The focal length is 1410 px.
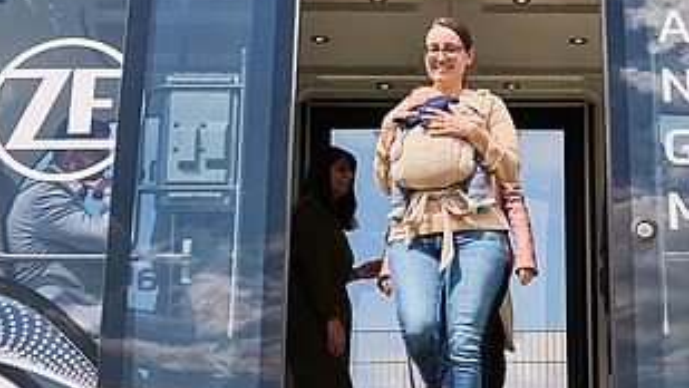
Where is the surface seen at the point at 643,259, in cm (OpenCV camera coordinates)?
(115, 25, 536)

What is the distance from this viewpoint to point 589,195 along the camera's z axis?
28.3 feet

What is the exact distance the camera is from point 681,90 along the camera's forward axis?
217 inches

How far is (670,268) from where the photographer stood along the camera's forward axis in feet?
17.6

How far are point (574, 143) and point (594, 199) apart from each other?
435 millimetres

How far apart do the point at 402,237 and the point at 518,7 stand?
8.73ft

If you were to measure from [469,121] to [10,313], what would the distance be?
188cm

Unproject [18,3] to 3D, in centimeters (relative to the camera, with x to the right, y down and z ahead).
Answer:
(-133, -78, 583)

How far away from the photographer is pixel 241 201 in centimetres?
547

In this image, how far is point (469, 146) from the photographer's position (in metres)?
5.42

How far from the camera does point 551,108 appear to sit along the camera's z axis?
350 inches

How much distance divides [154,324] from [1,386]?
594 millimetres

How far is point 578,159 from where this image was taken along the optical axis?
8.78 meters

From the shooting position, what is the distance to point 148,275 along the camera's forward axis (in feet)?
17.7

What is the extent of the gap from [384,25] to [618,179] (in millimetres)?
2783

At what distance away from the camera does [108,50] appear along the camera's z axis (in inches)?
225

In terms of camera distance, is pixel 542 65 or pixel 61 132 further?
pixel 542 65

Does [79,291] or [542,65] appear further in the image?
[542,65]

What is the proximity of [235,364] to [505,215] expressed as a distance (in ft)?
3.97

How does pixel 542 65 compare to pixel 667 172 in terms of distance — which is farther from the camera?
pixel 542 65

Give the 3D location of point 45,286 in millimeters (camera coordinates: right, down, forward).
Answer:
(-1127, 349, 5421)
